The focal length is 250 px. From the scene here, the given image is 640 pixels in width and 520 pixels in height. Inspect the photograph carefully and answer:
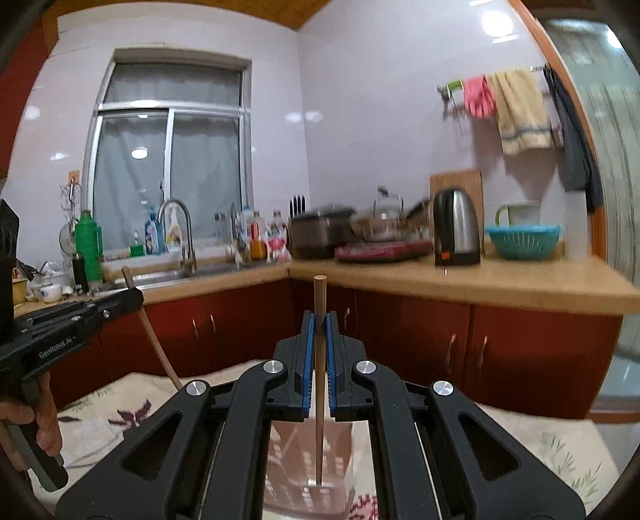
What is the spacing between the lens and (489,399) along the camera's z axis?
40.4 centimetres

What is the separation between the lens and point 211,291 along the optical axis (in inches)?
31.07

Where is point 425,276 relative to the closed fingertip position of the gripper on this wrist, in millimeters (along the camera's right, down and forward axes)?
(258, 11, 443)

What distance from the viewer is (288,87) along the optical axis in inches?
63.33

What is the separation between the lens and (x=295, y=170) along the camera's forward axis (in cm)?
168.1

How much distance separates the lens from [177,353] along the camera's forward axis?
70.5 centimetres

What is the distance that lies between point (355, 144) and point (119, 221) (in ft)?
5.056

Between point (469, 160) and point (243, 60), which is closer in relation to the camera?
point (469, 160)

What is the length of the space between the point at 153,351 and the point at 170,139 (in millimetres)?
1248

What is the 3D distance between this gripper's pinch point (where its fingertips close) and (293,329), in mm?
946

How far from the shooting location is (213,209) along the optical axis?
4.938ft

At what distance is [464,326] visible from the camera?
45.9 centimetres

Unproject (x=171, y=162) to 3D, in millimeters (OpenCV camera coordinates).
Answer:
(-979, -623, 1312)

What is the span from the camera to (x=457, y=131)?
2.877 ft

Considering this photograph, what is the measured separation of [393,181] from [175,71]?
179.9 centimetres

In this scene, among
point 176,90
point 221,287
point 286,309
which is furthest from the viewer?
point 176,90

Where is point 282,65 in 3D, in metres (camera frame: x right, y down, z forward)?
(-0.315, -1.573, 1.558)

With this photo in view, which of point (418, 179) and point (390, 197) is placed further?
point (418, 179)

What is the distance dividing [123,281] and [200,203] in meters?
0.744

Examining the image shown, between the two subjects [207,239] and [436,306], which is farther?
[207,239]

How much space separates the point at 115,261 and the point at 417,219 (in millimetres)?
1448

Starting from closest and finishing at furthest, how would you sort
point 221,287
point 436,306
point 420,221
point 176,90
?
point 436,306
point 221,287
point 420,221
point 176,90

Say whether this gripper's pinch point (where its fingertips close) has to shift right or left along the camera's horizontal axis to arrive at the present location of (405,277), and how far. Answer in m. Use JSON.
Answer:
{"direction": "right", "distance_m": 0.209}

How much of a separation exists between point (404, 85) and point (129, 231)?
179.2 centimetres

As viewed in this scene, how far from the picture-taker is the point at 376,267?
0.783m

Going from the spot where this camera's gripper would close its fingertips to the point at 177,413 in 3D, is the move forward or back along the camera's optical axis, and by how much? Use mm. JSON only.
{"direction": "back", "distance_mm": 81}

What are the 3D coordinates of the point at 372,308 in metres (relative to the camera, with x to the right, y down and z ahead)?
(0.146, 0.145, 0.679)
